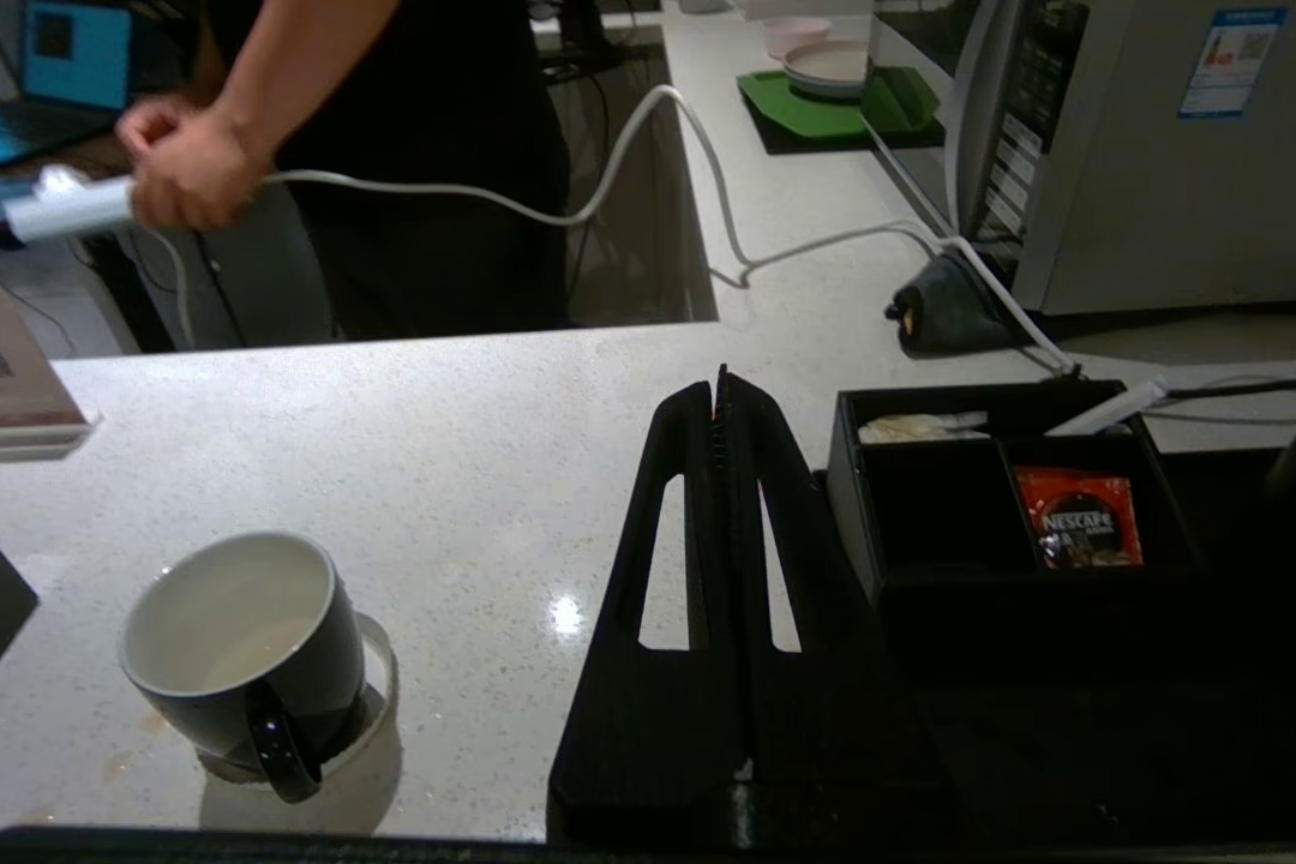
Prompt: I'm about to grab the cup @ (241, 640). How wide is it? (in centimeters)
Response: approximately 10.9 cm

